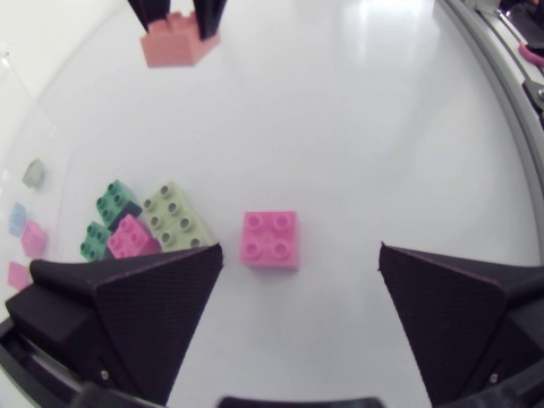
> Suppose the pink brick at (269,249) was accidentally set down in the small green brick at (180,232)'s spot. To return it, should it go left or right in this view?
right
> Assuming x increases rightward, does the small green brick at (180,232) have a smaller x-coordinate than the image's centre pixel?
yes
